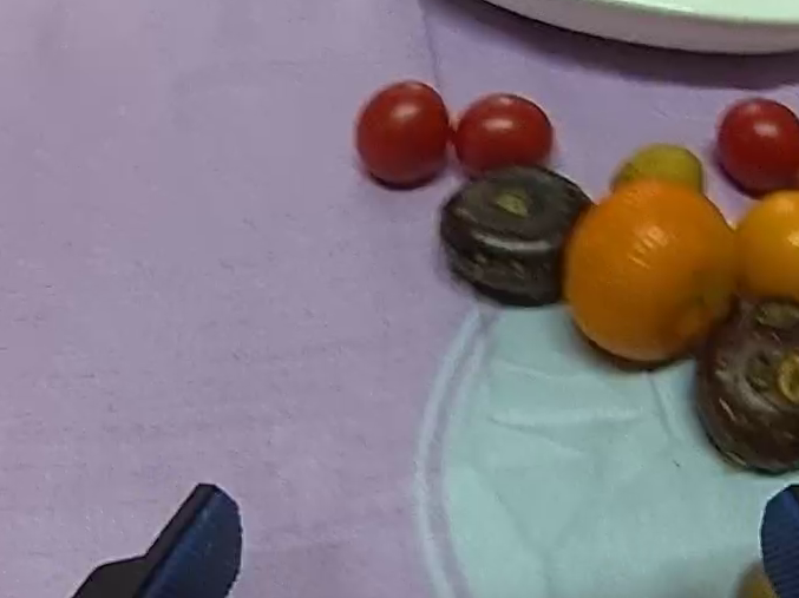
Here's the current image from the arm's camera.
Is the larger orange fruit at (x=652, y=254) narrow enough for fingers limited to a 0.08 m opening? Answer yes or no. Yes.
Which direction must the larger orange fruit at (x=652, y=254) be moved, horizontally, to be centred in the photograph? Left.
